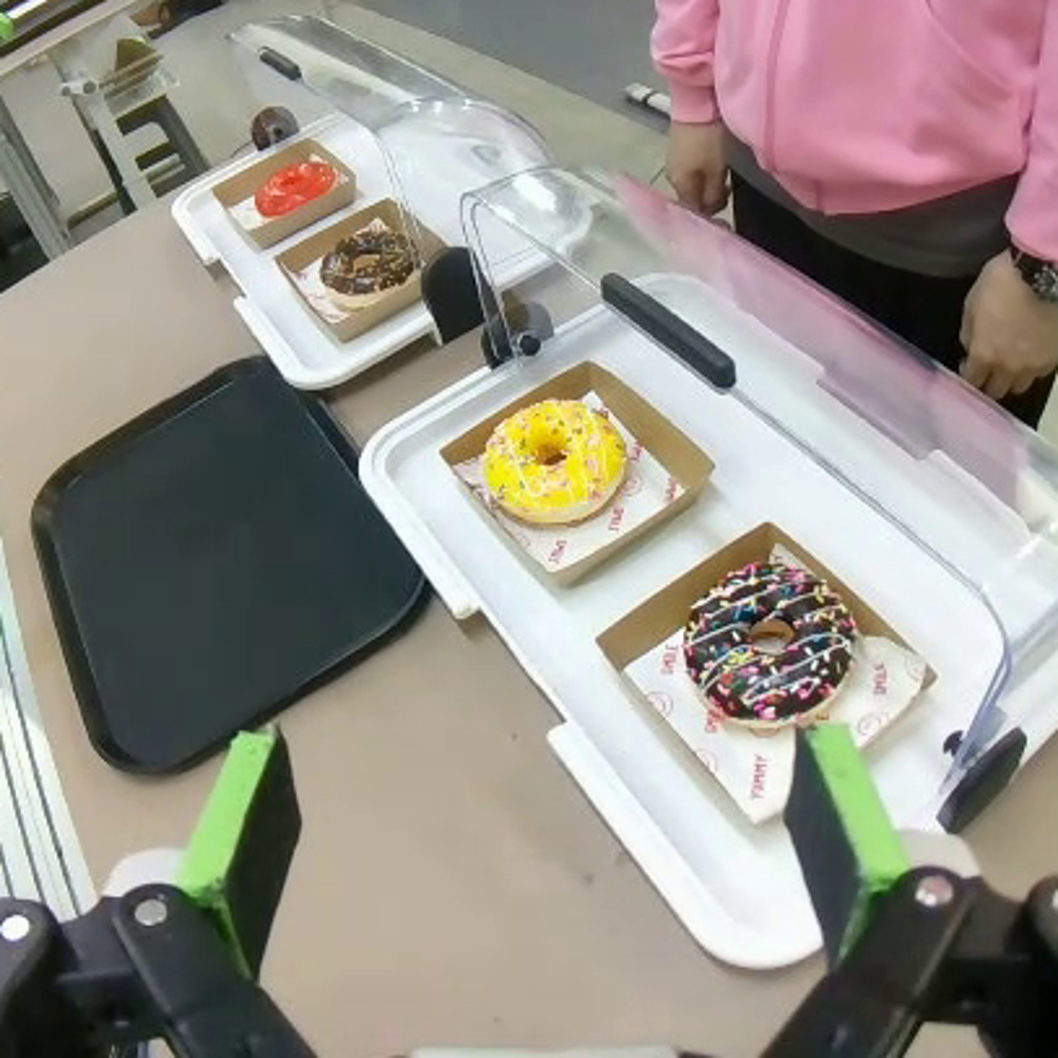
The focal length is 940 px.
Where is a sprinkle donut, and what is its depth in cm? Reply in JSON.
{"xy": [773, 632], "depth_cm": 47.7}
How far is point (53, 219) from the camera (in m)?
2.031
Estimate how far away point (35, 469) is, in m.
0.793
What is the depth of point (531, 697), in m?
0.535
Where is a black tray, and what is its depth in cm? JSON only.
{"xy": [224, 567], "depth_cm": 65.8}
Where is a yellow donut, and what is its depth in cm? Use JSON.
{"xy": [552, 466], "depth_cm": 61.6}
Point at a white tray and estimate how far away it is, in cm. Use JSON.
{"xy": [726, 869], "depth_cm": 43.2}
